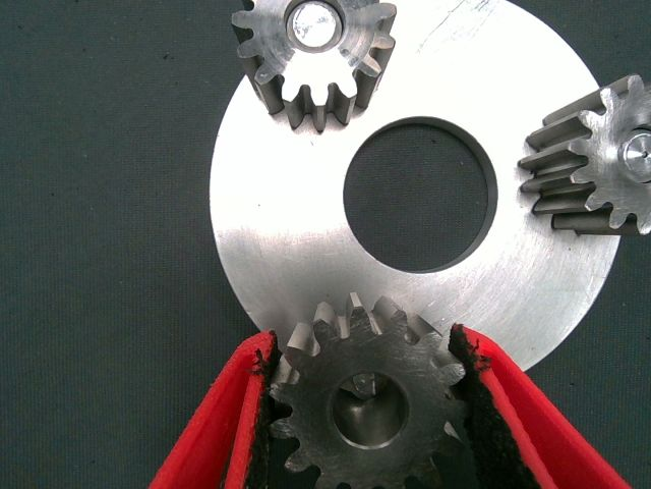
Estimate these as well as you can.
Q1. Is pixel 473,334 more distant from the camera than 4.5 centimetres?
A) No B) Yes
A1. B

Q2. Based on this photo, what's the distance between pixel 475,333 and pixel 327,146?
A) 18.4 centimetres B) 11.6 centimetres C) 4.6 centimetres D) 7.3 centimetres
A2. D

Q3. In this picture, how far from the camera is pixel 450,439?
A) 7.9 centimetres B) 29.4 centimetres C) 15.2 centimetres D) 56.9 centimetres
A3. A

